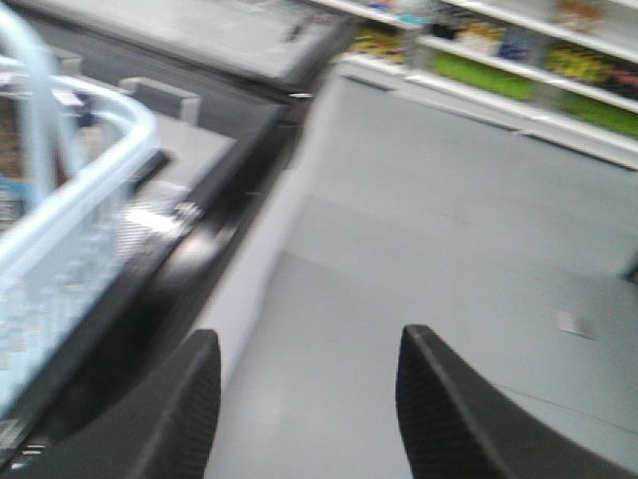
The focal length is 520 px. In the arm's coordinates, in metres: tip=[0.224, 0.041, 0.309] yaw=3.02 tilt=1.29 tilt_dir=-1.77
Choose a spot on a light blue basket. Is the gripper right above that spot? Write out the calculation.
Light blue basket: at (59, 234)
Where the gripper would land: below the image
Gap right in the image ≈ -0.116 m
Gap up in the image ≈ 0.171 m
Image right, in the arm's axes = (cos(yaw), sin(yaw)) = (cos(3.02), sin(3.02)) = (-0.993, 0.121)
Image up, in the arm's axes = (-sin(yaw), cos(yaw)) = (-0.121, -0.993)
Move = gap right × image right + gap up × image up = -0.116 × (-0.993, 0.121) + 0.171 × (-0.121, -0.993) = (0.094, -0.184) m
Goal = tip + move = (0.224, 0.041) + (0.094, -0.184) = (0.318, -0.143) m
Distance to move = √(0.094² + (-0.184)²) = 0.207 m
Lined up (within 0.02 m)? 0.207 ≥ 0.02, so no
